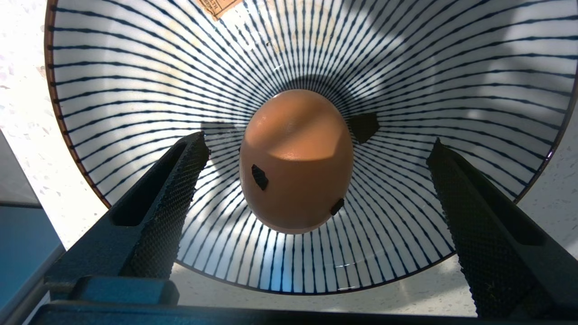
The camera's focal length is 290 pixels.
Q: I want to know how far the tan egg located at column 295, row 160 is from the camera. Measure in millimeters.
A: about 98 millimeters
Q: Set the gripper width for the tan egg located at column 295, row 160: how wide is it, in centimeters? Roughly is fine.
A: about 4 centimeters
